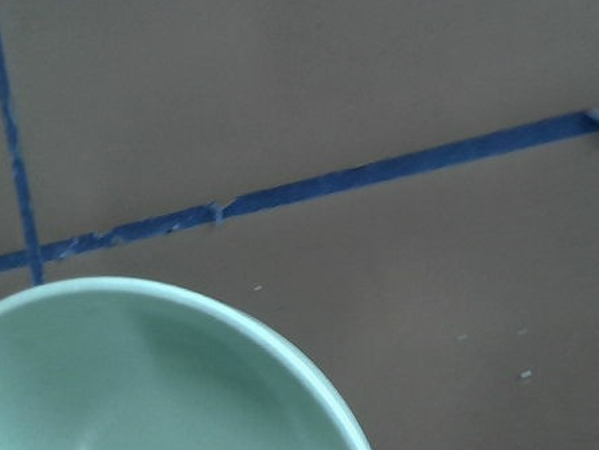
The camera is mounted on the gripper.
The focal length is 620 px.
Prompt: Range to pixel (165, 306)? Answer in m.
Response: Somewhere near 0.190m.

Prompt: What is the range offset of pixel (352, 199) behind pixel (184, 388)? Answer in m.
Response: Roughly 0.088m farther from the camera.

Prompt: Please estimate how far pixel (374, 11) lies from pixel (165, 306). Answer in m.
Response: That's roughly 0.169m.

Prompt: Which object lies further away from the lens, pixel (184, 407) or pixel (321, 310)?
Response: I think pixel (321, 310).

